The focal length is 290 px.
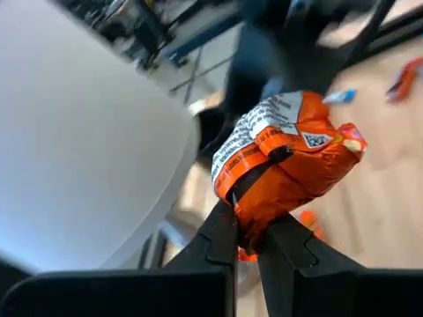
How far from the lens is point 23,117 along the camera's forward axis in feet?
0.709

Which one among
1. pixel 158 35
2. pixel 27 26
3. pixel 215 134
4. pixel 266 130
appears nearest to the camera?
pixel 266 130

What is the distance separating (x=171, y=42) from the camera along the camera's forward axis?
1.232 m

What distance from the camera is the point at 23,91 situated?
216 millimetres

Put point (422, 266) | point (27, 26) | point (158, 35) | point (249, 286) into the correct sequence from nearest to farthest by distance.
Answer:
point (27, 26) → point (422, 266) → point (249, 286) → point (158, 35)

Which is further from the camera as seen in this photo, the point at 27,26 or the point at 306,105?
the point at 27,26

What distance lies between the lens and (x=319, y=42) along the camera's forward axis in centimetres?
15.6

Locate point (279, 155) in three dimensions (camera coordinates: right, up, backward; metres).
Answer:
(0.021, 0.001, -0.090)

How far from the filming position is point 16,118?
214 mm

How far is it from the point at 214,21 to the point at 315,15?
0.986 m

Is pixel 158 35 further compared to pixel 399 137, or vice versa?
pixel 158 35

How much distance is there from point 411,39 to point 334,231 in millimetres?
453

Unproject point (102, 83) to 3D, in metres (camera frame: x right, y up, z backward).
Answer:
(-0.095, 0.065, -0.252)

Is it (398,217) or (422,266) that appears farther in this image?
(398,217)

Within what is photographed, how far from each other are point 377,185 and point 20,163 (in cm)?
47.1

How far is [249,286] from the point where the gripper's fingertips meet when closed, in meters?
0.409

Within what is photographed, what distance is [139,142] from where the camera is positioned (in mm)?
260

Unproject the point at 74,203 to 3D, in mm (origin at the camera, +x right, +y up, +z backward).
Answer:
(-112, -37, -237)

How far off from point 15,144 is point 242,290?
1.298 feet

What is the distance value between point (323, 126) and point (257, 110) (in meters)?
0.024

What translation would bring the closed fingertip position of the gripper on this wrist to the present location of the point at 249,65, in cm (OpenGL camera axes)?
(0.9, 7.5, -6.1)

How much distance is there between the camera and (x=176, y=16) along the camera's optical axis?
4.162 feet

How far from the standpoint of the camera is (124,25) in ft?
11.909

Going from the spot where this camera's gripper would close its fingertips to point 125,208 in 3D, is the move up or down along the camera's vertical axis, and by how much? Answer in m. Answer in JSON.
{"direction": "down", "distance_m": 0.023}

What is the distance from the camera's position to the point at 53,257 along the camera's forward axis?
0.819 ft

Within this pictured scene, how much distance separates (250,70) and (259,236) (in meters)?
0.117

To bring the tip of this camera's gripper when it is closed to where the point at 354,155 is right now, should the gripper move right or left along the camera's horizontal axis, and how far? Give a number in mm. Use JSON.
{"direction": "right", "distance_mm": 32}
